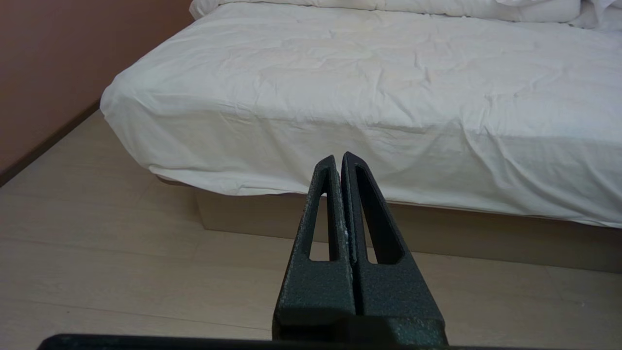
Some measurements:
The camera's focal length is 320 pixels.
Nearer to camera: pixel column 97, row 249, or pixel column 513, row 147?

pixel column 513, row 147

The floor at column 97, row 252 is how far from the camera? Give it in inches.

41.8 in

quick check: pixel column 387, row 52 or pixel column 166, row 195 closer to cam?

pixel column 387, row 52

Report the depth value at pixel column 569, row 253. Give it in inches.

41.2 in

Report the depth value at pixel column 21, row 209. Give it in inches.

46.9 in

